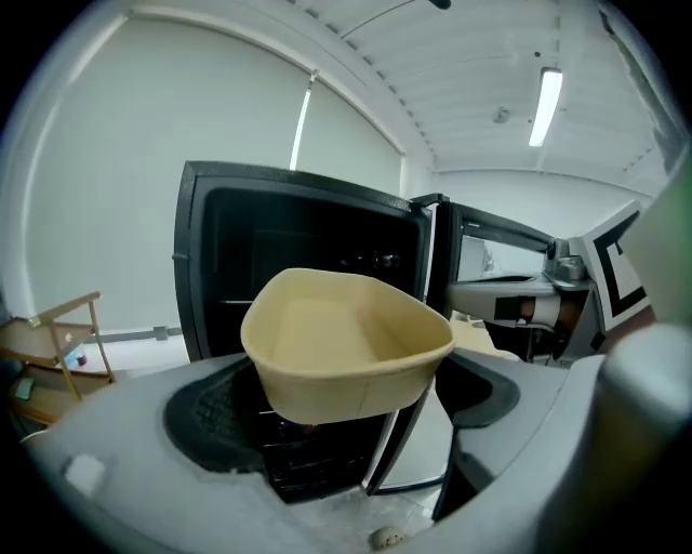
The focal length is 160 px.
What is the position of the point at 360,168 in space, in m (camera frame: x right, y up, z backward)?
(0.146, 1.145, -1.569)

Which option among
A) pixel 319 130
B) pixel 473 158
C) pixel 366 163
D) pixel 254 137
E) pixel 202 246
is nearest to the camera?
pixel 202 246

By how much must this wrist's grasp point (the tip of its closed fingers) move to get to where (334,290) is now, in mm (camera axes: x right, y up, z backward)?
(-22, 35, -79)

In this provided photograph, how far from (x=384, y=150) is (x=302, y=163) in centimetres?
136.7

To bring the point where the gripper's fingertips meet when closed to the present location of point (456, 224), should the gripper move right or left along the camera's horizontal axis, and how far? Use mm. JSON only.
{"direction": "right", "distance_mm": 155}

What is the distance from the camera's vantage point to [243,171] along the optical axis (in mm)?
147

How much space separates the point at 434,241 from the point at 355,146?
1.762m

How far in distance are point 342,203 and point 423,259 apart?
0.560ft

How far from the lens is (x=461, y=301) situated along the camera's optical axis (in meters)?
0.135

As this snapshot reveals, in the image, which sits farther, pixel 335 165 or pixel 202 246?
pixel 335 165

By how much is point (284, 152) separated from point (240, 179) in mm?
1184

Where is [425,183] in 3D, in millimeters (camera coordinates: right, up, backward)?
(1378, 1607, -2492)

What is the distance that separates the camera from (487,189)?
2218 millimetres

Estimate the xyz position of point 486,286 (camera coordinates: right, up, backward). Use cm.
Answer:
(11.9, -1.0, -11.5)

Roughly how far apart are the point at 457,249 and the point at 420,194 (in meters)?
2.690

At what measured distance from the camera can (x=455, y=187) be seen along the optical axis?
2559 mm

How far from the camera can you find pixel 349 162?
144.6cm

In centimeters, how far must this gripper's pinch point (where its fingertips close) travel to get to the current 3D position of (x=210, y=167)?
23.6

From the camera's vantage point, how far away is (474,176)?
7.589ft

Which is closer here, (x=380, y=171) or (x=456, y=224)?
(x=456, y=224)

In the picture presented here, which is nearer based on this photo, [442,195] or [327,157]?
[442,195]

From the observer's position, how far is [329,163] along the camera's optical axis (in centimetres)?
127.6

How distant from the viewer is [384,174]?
1.914 m

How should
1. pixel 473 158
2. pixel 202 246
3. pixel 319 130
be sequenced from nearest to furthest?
1. pixel 202 246
2. pixel 319 130
3. pixel 473 158

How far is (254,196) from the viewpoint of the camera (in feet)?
0.570

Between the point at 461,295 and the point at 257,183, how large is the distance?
24.3 centimetres
